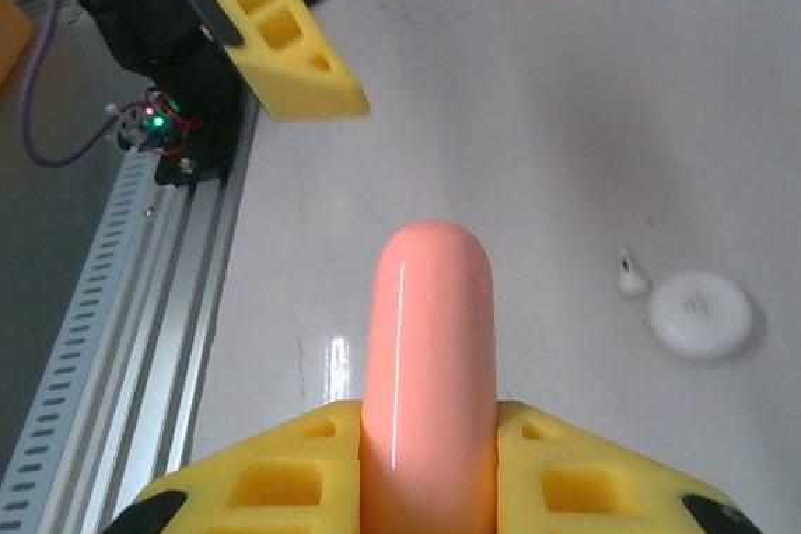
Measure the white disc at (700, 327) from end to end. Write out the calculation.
Physical size ≈ 4.8 cm
Endpoints: (700, 271), (700, 359)
Size in pixels = 359 − 271 = 88 px
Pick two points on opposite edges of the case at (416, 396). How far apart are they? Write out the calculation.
Physical size ≈ 2.0 cm
Endpoints: (364, 396), (496, 396)
Size in pixels = 496 − 364 = 132 px
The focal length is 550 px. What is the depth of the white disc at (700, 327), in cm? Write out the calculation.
Distance = focal length × physical size ÷ size in pixels = 550 × 4.8 ÷ 88 = 30.0 cm
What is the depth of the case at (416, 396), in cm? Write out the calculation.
Distance = focal length × physical size ÷ size in pixels = 550 × 2.0 ÷ 132 = 8.3 cm
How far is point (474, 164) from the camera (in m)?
0.401
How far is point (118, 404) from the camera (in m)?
0.363
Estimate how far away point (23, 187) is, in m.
0.532
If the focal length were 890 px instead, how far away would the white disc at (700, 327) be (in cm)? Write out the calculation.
Distance = focal length × physical size ÷ size in pixels = 890 × 4.8 ÷ 88 = 48.5 cm
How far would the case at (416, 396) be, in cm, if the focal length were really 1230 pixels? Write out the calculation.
Distance = focal length × physical size ÷ size in pixels = 1230 × 2.0 ÷ 132 = 18.6 cm
